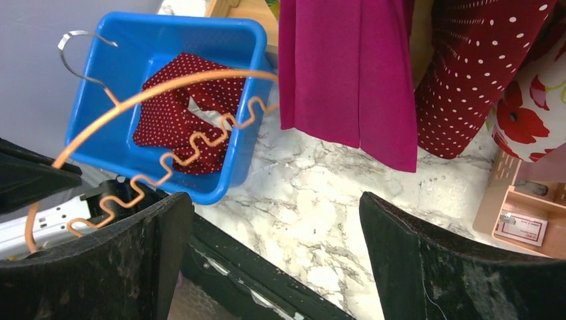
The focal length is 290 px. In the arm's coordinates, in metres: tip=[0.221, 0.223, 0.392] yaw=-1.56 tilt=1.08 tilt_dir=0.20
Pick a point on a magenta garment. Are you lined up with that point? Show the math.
Magenta garment: pixel (347, 73)
Going straight down, the gripper lands at: (354, 208)
Offset right in the picture ≈ 0.032 m, ignoring height (the point only appears left of the landing spot because of the viewpoint)
Offset up in the picture ≈ 0.099 m
Picture right, in the arm's axes = (cos(yaw), sin(yaw)) = (cos(-1.56), sin(-1.56)) = (0.011, -1.000)
Picture up, in the arm's axes = (-sin(yaw), cos(yaw)) = (1.000, 0.011)
Move = offset right * picture right + offset up * picture up = 0.032 * (0.011, -1.000) + 0.099 * (1.000, 0.011) = (0.099, -0.031) m
New position = tip + move = (0.221, 0.223) + (0.099, -0.031) = (0.320, 0.192) m
Distance to move = sqrt(0.099^2 + (-0.031)^2) = 0.104 m
Lined up (within 0.02 m)? 0.104 >= 0.02, so no
